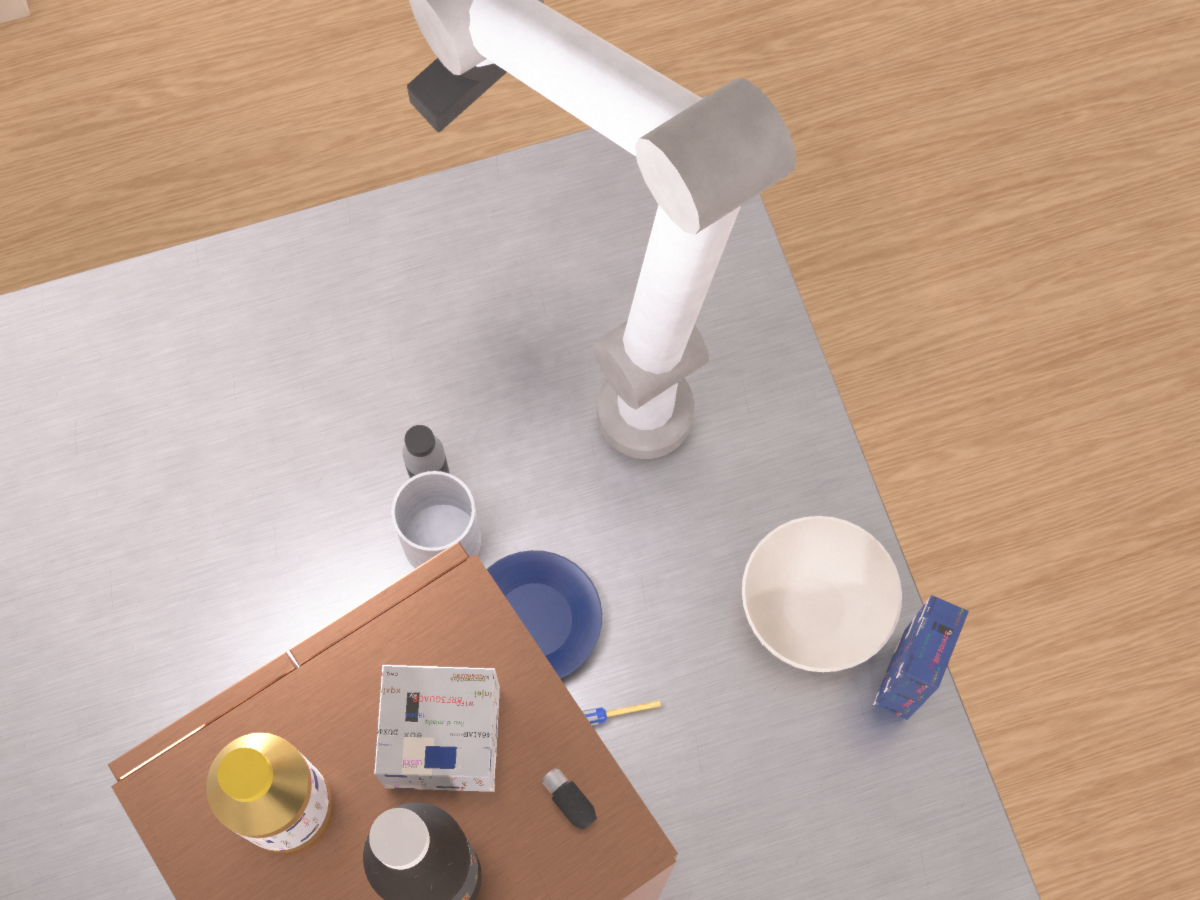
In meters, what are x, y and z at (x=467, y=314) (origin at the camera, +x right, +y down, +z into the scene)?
(-0.148, -0.152, 1.892)

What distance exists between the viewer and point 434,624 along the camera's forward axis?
45.57 inches

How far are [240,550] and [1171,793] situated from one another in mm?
1574

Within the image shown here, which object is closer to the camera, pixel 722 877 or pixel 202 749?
pixel 202 749

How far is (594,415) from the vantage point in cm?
185.3

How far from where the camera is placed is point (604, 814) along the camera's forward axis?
43.93 inches

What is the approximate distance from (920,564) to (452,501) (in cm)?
117.2

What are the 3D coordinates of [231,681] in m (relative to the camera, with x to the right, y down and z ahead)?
(-0.382, 0.240, 1.753)

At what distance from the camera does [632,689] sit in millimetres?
1753

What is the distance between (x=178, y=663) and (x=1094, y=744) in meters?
1.524

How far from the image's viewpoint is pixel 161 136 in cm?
299.5

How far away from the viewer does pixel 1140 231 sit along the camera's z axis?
9.662 ft

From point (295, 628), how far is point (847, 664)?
574 millimetres

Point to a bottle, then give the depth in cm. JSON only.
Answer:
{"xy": [268, 793], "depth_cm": 99.7}

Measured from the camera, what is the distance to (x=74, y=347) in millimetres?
1876

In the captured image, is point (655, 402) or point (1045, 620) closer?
point (655, 402)

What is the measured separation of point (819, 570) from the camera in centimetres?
179.0
